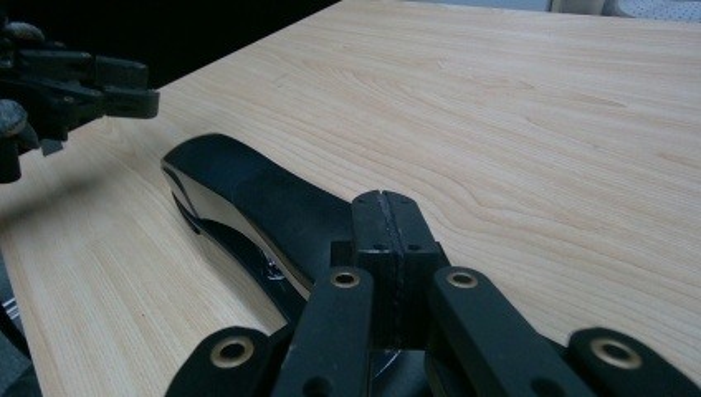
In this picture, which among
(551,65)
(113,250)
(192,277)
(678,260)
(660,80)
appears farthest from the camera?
(551,65)

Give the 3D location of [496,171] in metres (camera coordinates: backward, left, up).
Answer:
(-0.258, -0.106, 0.019)

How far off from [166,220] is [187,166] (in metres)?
0.074

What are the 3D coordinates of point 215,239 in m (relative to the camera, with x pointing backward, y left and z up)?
(-0.237, 0.089, -0.027)

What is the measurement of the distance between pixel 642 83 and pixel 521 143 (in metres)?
0.135

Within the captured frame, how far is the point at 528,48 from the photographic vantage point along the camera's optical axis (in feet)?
1.276

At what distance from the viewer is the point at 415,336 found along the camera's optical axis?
0.079 metres

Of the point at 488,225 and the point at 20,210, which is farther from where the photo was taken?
the point at 20,210

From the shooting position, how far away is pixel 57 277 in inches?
9.94

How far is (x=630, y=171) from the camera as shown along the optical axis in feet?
0.776

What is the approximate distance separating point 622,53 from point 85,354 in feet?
1.634

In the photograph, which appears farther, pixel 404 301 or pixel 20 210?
pixel 20 210

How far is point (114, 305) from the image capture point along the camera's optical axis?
227 millimetres

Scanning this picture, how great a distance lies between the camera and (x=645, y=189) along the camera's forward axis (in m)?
0.223

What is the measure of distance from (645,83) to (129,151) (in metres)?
0.491

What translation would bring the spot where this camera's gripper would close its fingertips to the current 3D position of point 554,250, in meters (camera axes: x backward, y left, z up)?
(-0.091, -0.108, -0.023)

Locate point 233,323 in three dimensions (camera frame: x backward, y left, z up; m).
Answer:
(-0.204, 0.066, -0.071)

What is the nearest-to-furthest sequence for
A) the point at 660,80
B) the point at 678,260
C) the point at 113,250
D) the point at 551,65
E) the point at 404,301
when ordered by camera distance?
1. the point at 404,301
2. the point at 678,260
3. the point at 113,250
4. the point at 660,80
5. the point at 551,65

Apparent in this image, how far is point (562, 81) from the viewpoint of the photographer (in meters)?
0.330

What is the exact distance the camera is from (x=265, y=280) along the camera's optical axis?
204mm

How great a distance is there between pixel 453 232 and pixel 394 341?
15.6 centimetres

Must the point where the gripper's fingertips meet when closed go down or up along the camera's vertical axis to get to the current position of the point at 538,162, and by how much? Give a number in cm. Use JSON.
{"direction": "up", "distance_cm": 3.2}

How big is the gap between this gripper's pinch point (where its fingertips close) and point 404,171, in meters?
0.169

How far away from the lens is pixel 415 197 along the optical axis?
0.253 meters

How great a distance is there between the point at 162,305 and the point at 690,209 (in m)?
0.320

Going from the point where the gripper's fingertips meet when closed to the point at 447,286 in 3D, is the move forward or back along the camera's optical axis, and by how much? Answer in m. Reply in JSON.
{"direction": "back", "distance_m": 0.045}

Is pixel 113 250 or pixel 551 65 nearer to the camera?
pixel 113 250
